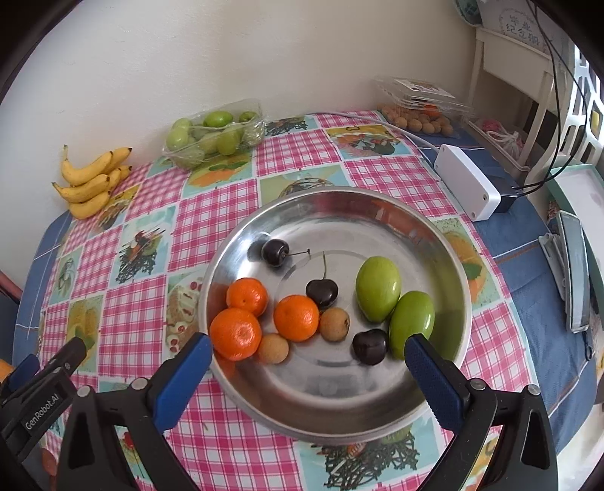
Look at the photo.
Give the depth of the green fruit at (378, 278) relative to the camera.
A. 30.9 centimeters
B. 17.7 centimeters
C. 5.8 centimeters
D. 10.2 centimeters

B. 17.7 centimeters

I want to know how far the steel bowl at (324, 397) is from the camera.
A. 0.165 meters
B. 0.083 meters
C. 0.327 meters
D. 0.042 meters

A. 0.165 meters

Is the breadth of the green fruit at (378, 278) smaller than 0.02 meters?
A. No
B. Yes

A. No

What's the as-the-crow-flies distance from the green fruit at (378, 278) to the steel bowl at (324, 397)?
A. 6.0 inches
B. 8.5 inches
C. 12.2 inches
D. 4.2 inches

D. 4.2 inches

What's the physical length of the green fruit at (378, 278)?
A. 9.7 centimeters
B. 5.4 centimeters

B. 5.4 centimeters

